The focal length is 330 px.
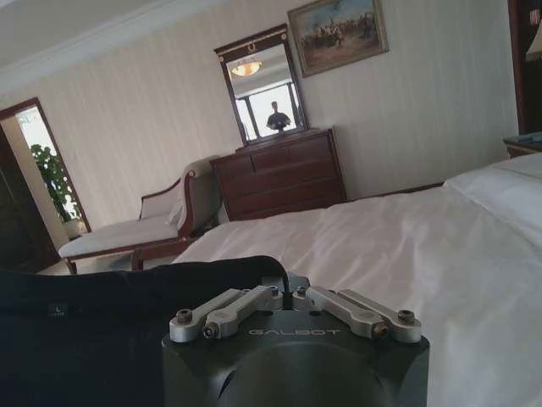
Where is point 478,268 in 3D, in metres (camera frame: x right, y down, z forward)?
(0.456, 0.133, 0.704)

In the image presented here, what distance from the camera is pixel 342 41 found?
295.3 centimetres

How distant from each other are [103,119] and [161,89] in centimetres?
80.8

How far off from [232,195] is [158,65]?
158.2 cm

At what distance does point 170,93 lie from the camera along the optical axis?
3.449 metres

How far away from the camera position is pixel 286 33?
9.881ft

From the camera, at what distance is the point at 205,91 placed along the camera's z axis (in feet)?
11.025

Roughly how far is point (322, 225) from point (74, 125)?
3652 millimetres

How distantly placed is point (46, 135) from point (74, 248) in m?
1.782

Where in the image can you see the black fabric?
(102, 322)

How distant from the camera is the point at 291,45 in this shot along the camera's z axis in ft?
10.032

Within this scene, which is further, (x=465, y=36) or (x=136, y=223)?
(x=136, y=223)

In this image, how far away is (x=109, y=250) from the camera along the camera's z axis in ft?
10.811

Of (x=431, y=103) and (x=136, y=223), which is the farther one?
(x=136, y=223)

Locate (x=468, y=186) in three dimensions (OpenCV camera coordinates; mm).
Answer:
(736, -73, 1196)

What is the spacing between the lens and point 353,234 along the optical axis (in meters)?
1.070

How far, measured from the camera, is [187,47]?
327.5 cm

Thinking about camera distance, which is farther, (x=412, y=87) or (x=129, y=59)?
(x=129, y=59)
